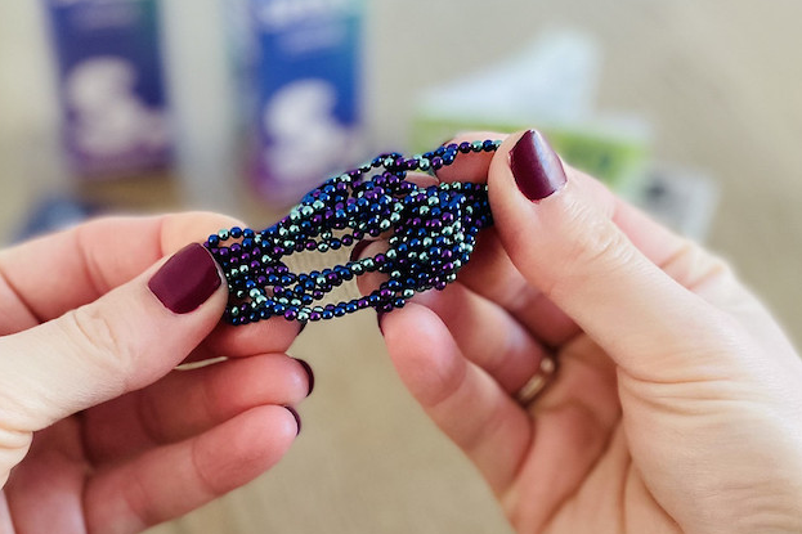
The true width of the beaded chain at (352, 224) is 3.4 cm.
